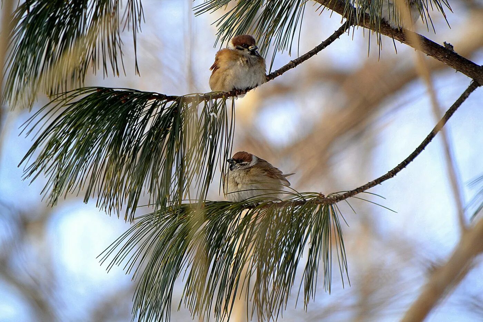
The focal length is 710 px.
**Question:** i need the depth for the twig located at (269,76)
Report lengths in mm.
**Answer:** Depth: 1136 millimetres.

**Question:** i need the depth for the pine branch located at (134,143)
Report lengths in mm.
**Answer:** Depth: 1027 millimetres.

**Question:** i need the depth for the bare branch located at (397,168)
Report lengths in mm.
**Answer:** Depth: 1113 millimetres.

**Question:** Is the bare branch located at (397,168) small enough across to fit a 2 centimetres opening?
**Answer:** Yes

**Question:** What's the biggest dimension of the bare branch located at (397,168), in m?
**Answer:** Roughly 0.384 metres at its longest.

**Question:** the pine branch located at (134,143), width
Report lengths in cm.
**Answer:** Around 17.2 centimetres, I'd say.

